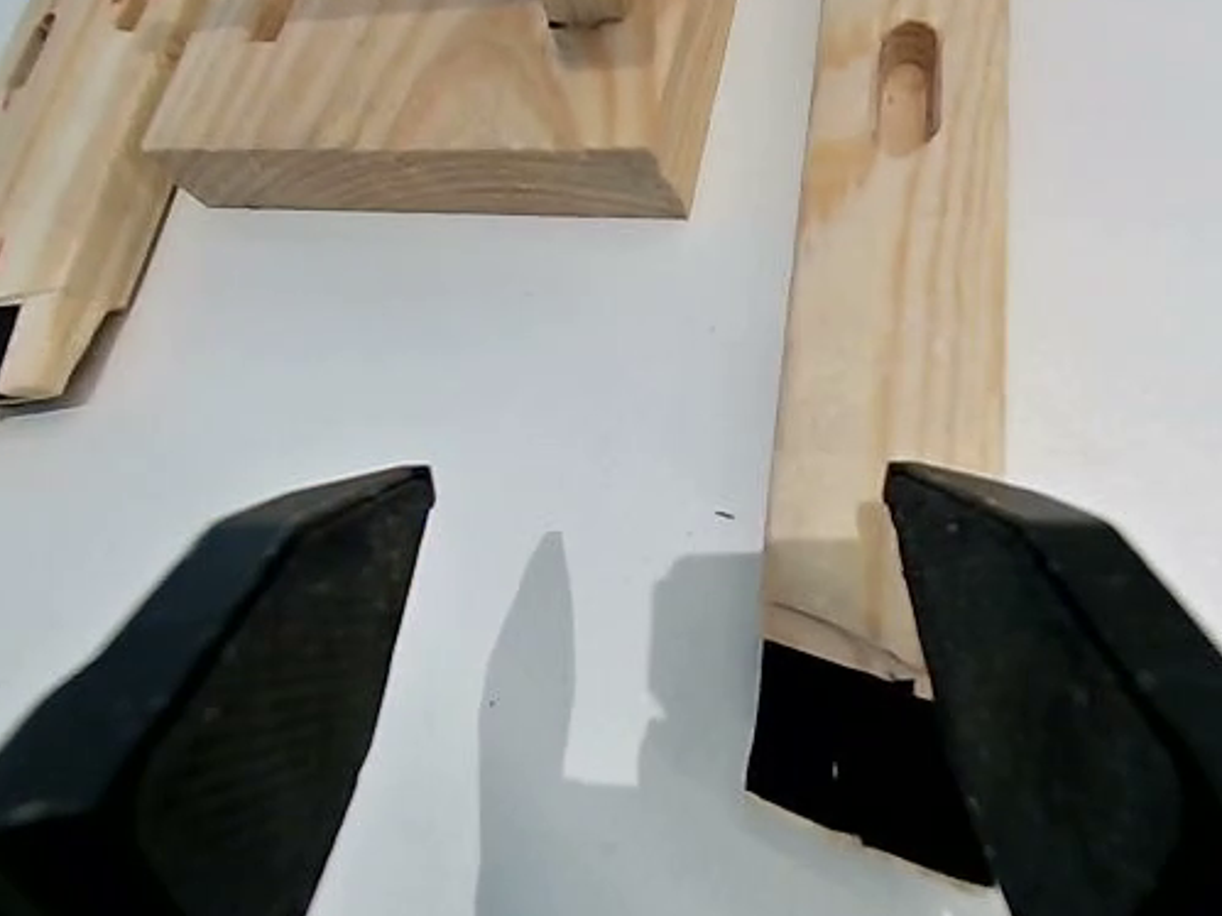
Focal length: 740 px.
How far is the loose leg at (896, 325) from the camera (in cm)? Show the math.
True size ≈ 3.5 cm
Endpoints: (789, 315), (1001, 336)
Size in pixels = √((1001 − 789)² + (336 − 315)²) = 213 px
Distance = focal length × true size ÷ size in pixels = 740 × 3.5 ÷ 213 = 12.2 cm
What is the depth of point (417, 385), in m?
0.173
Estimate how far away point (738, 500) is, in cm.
14.5
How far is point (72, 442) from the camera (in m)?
0.196
